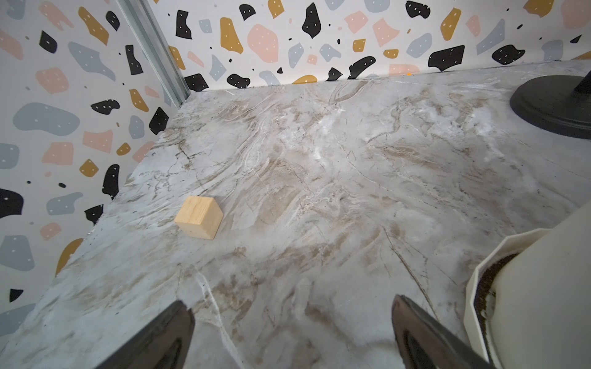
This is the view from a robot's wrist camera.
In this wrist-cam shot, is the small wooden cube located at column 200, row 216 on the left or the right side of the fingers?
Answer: Left.
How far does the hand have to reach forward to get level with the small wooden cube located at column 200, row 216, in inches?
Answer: About 4.1 in.
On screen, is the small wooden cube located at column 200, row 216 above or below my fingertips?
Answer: Above.
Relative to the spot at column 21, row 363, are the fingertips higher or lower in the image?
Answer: Higher.
